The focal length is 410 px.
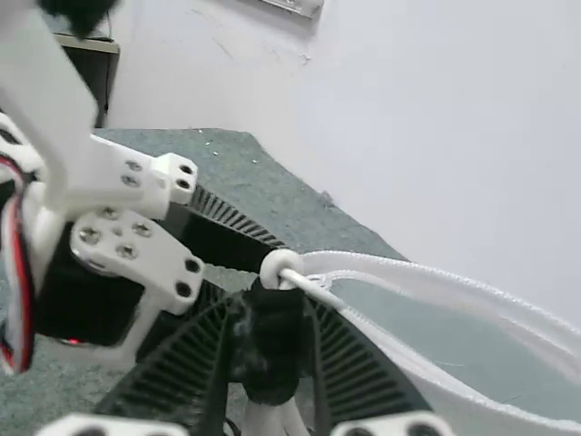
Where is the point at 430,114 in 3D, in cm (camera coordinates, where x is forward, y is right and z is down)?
(52.1, 16.7, -13.1)

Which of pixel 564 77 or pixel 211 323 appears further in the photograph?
pixel 564 77

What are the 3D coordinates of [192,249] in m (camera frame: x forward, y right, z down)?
(0.169, -0.044, 0.013)

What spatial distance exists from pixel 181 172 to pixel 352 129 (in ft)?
1.556

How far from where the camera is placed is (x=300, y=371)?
4.54 inches

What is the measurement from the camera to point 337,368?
0.094m

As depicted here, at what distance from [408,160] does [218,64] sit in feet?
1.566

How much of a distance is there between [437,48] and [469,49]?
41 mm

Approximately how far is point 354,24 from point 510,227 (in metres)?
0.348

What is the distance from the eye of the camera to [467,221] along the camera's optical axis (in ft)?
1.651

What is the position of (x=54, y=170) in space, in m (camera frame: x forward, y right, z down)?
(0.109, -0.065, -0.013)

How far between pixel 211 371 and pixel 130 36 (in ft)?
3.924

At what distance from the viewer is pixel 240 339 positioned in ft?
0.368

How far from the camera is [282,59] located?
2.281ft

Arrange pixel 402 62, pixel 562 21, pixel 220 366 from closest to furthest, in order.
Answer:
1. pixel 220 366
2. pixel 562 21
3. pixel 402 62

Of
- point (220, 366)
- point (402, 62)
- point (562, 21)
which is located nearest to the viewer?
point (220, 366)

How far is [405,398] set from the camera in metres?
0.083

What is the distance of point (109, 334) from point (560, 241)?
1.504ft

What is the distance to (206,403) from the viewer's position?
86 mm

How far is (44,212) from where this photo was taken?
11.4cm

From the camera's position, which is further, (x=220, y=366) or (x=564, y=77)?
(x=564, y=77)

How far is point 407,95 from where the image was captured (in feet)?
1.772

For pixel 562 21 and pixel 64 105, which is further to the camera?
pixel 562 21
